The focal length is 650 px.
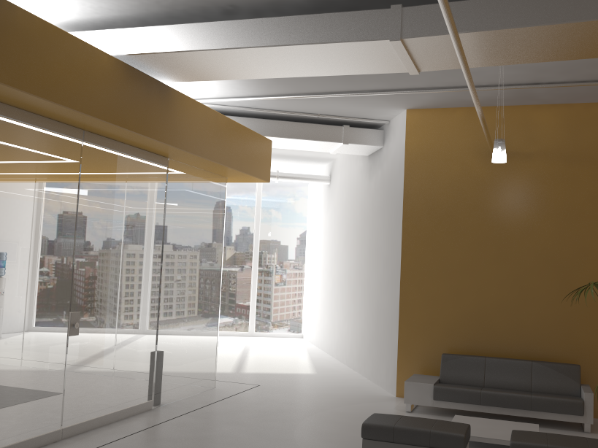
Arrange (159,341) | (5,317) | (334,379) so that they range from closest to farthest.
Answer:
1. (5,317)
2. (159,341)
3. (334,379)

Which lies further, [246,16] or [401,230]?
[401,230]

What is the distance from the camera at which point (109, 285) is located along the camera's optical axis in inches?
297

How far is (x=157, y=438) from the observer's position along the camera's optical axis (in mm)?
7055

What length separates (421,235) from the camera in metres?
9.98

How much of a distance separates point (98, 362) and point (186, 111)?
318 centimetres

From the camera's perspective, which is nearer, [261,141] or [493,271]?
[493,271]

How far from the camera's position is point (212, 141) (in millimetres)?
8767

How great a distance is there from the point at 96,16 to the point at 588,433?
25.1 feet

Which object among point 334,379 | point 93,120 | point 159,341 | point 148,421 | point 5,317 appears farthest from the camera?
point 334,379

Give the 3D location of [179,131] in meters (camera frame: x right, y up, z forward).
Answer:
(-1.46, 1.13, 7.95)

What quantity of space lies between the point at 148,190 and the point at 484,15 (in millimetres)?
4628

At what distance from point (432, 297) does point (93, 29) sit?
601cm

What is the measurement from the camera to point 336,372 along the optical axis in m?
12.1

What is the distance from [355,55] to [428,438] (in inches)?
149

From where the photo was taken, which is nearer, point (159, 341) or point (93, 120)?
point (93, 120)

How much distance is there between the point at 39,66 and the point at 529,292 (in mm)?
7127

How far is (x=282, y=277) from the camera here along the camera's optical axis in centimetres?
1787

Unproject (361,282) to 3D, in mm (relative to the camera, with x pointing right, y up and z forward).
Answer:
(1190, -1113, 12228)

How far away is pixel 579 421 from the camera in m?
8.07

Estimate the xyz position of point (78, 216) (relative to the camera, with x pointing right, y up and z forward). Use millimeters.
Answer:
(-2365, 82, 7026)

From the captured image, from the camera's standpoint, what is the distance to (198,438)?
23.3 ft

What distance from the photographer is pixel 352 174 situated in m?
13.4
